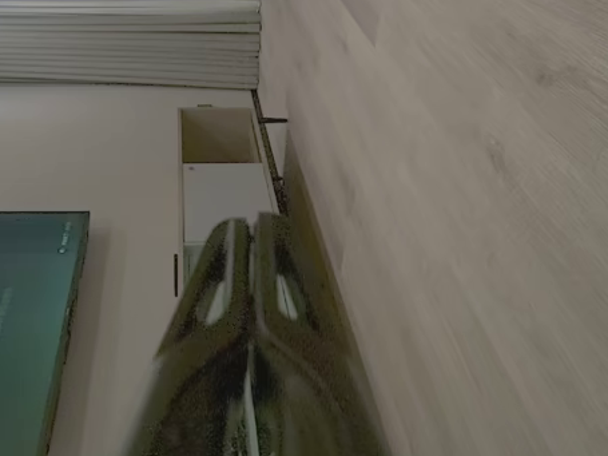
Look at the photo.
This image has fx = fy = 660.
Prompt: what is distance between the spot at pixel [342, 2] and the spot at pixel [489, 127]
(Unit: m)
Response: ~1.021 metres

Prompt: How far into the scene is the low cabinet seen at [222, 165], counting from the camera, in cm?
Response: Somewhere near 245.7 centimetres.

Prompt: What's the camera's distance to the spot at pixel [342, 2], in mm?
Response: Estimated at 1946 millimetres.

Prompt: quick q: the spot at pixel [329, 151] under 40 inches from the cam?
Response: No.

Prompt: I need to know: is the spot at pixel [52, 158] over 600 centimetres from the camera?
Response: No.

